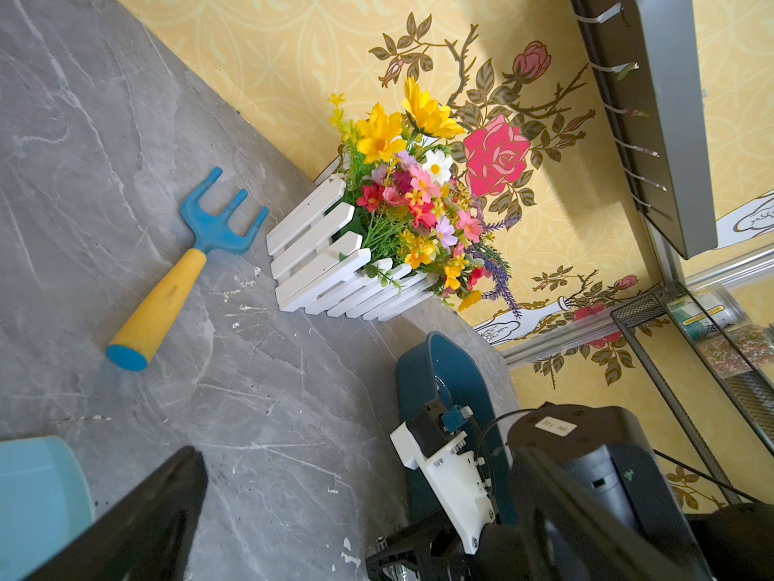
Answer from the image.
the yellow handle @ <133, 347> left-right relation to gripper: left
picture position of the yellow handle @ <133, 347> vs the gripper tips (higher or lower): higher
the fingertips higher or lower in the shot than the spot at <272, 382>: lower
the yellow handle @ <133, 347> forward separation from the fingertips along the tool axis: 10 centimetres
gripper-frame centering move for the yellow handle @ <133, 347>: left 14 centimetres / down 4 centimetres
